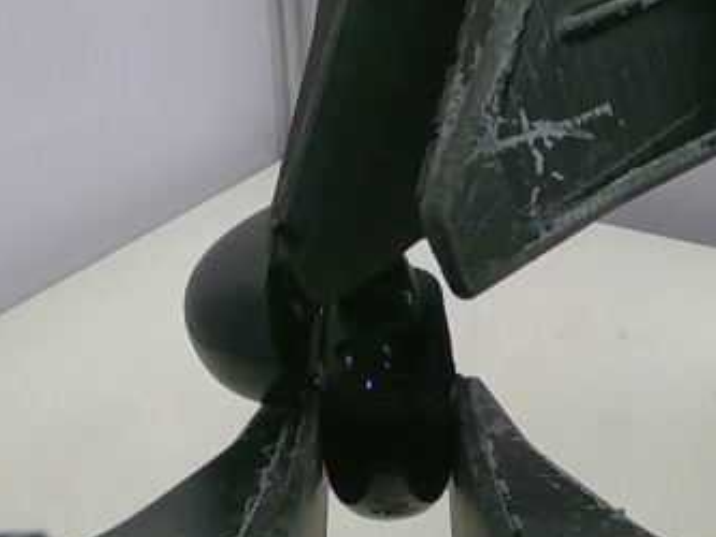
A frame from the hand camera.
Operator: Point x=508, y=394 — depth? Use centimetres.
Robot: Close to 56.7 centimetres.
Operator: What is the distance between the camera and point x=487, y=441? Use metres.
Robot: It's 0.108 metres away.
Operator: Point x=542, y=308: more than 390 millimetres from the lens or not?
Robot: yes
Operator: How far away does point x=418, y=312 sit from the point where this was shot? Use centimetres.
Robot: 12.9 centimetres, roughly.
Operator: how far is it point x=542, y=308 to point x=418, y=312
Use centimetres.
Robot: That's roughly 55.2 centimetres.
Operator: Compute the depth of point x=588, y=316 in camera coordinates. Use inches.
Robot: I'd say 25.5 inches.
